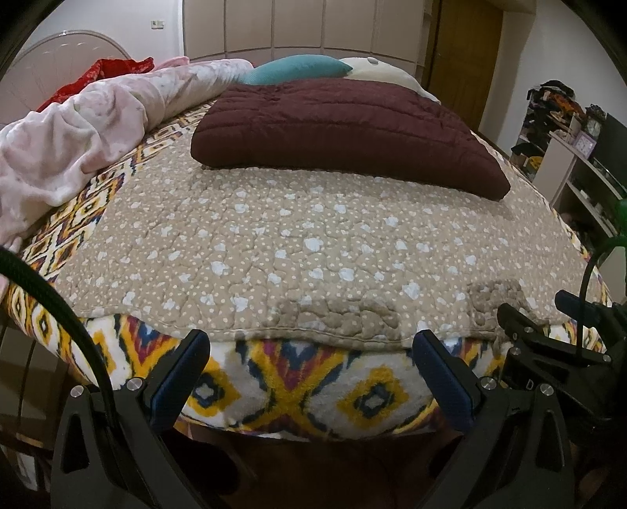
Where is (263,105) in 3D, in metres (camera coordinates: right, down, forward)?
(-0.076, -0.247, 0.319)

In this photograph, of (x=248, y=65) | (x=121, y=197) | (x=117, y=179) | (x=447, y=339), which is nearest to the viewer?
(x=447, y=339)

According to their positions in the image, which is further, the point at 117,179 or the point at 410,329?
the point at 117,179

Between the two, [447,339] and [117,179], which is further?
[117,179]

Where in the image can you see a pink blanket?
(78, 133)

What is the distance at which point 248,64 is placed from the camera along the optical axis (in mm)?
922

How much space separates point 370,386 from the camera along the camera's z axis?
151 millimetres

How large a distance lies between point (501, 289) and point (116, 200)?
1.740 ft

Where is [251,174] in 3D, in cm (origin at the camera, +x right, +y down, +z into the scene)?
(-8.3, -12.1, 31.2)

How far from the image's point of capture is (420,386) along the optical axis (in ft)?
0.493

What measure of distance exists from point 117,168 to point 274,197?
1.337 ft

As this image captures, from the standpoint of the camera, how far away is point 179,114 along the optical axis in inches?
25.40

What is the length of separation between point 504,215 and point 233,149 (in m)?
0.422

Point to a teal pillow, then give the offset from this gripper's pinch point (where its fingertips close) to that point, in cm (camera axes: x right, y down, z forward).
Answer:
(298, 69), offset (-4.9, -74.6, 54.9)

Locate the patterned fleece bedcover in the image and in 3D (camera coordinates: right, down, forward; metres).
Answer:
[290, 392], at (-0.015, 0.089, 0.148)

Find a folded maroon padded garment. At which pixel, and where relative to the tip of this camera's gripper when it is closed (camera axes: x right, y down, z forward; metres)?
(345,129), offset (0.043, -0.204, 0.144)

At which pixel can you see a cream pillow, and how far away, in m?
(380, 71), 0.715 m

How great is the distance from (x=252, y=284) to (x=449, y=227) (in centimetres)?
23.1

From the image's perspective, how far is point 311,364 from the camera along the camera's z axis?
155 millimetres

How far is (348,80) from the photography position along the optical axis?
1.231 ft

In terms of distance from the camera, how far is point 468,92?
193.1 cm

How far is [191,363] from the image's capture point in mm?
87

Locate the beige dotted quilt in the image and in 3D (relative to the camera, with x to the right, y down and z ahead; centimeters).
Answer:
(314, 251), at (0.2, -1.0, 22.4)
